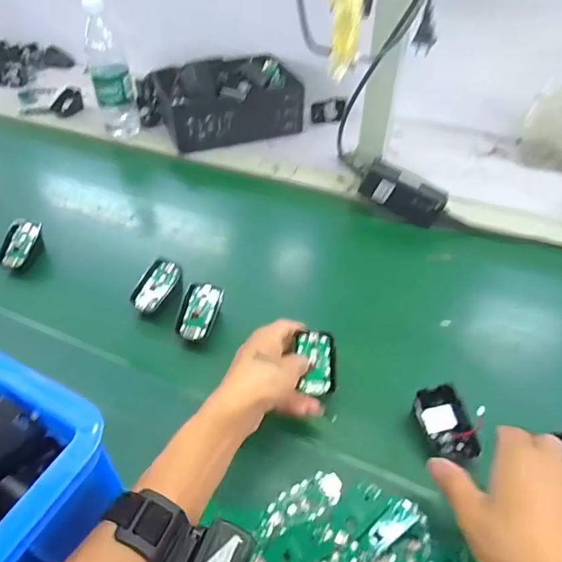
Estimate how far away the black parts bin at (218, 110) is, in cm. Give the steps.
Edge pixels: (160, 111), (304, 86)
Physical size ≈ 26.9 cm
Size in pixels = sqrt((304 - 160)^2 + (111 - 86)^2) = 146 px
Focal length ≈ 470 px
Distance from the camera = focal length * physical size / size in pixels = 470 * 26.9 / 146 = 86.6 cm
